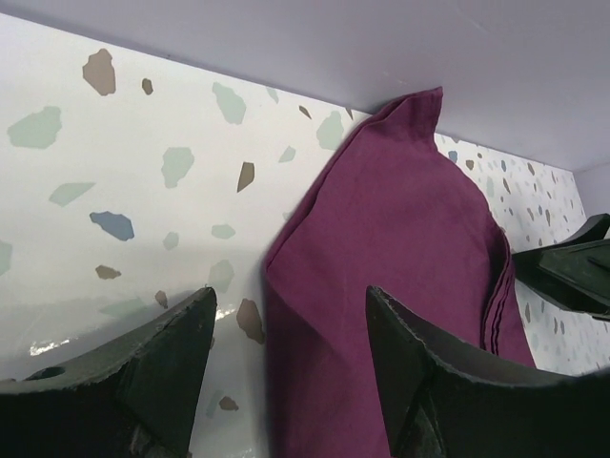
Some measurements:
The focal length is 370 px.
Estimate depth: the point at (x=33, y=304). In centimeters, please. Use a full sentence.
In camera coordinates, the point at (x=33, y=304) has a depth of 11.4 cm.
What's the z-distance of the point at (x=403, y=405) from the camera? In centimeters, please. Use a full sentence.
In this image, the depth of the point at (x=403, y=405) is roughly 9.6 cm.
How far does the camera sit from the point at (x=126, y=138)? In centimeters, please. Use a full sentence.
The point at (x=126, y=138) appears at a camera distance of 14.6 cm.
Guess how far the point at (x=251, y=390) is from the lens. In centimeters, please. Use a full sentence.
From the look of it, the point at (x=251, y=390) is 15.4 cm from the camera.
